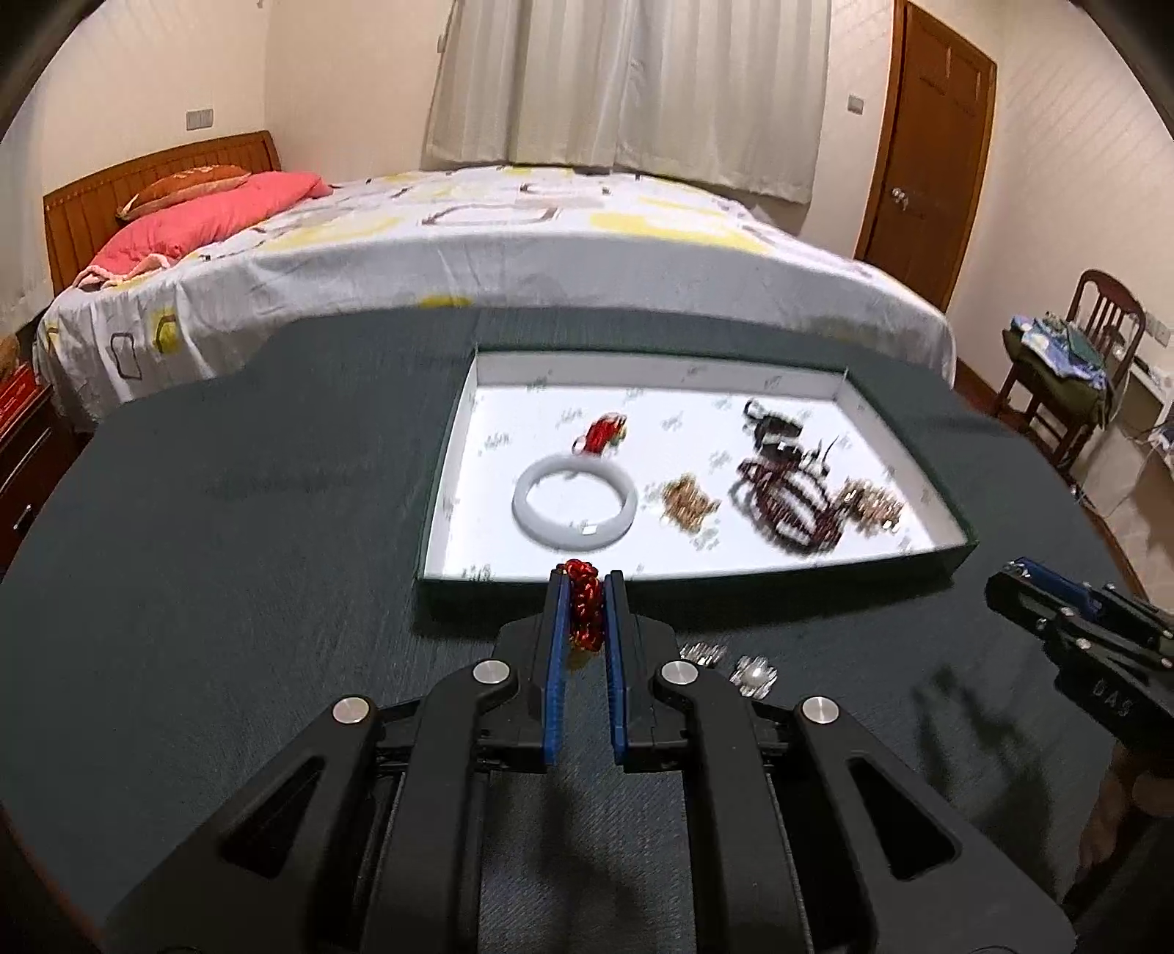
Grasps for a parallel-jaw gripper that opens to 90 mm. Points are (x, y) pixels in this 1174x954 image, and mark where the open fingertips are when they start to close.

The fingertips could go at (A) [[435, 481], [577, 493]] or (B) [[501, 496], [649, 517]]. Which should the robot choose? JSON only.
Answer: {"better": "B", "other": "blocked"}

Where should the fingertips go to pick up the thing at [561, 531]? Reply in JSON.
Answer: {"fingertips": [[503, 476], [649, 483]]}

